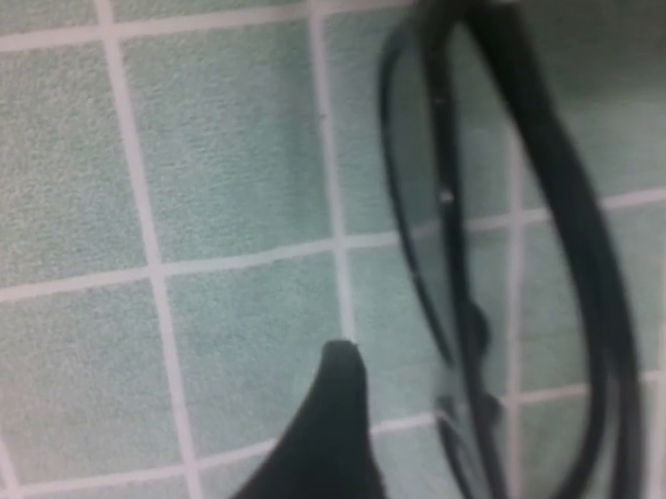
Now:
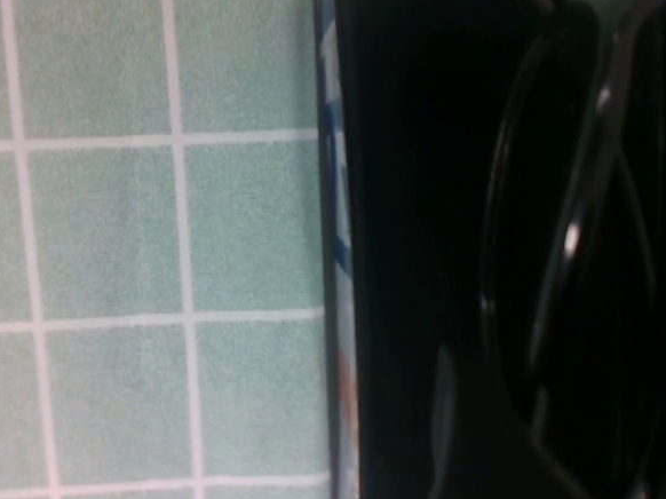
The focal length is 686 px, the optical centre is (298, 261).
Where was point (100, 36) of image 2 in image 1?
out of view
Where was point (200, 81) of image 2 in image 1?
out of view
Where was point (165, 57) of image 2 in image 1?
out of view
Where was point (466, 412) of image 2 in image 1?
on the gripper
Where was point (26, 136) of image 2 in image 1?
out of view
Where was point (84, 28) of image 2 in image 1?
out of view
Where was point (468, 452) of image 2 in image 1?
on the gripper
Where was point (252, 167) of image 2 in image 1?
out of view
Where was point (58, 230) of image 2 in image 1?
out of view
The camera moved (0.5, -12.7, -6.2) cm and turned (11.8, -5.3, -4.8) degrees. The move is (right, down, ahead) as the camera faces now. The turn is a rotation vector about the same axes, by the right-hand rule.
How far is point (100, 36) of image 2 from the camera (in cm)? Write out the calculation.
Same point in image 1: out of view, so can't triangulate
Depth by eye ≈ 17.6 cm
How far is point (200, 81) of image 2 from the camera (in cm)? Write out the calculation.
Same point in image 1: out of view, so can't triangulate
Depth by eye ≈ 17.9 cm
